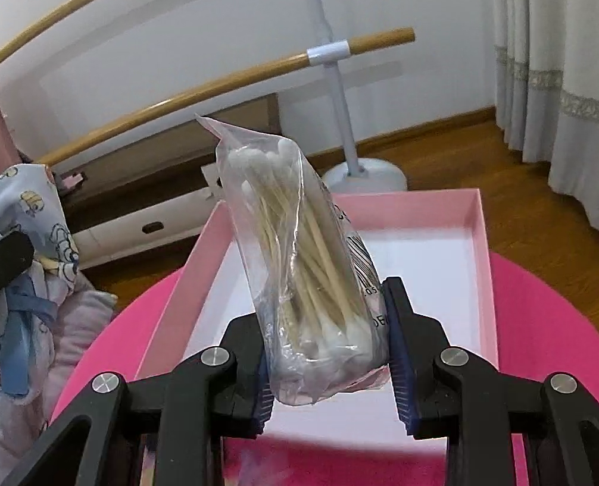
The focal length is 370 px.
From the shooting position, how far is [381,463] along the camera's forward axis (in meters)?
0.23

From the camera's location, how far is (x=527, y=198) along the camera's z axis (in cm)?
122.4

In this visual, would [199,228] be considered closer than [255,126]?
No

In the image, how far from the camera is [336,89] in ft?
3.82

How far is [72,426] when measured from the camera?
0.06m

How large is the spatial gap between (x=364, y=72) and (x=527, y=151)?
2.485 ft

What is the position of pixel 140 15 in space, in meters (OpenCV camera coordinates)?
(-0.623, -0.824, 1.096)

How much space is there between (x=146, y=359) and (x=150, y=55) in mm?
1316

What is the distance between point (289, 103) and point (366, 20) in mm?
469

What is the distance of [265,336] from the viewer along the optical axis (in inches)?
3.64

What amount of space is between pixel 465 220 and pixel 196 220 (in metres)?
1.24

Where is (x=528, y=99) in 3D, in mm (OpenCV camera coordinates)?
(838, -509, 1085)

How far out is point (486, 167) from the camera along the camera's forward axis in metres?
1.41

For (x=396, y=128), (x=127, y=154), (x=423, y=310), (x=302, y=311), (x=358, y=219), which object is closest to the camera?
(x=302, y=311)

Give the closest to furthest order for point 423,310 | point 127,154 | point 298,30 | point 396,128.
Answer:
point 423,310 → point 298,30 → point 127,154 → point 396,128

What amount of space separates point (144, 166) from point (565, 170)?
1.58m

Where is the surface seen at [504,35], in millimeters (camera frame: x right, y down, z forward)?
(803, -802, 1118)

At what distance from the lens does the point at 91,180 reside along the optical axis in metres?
1.38

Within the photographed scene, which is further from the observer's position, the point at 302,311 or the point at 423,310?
the point at 423,310

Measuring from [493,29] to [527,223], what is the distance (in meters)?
0.88

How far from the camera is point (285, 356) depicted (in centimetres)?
8.8

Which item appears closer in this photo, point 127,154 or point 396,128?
point 127,154

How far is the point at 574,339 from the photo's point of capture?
24.2 centimetres
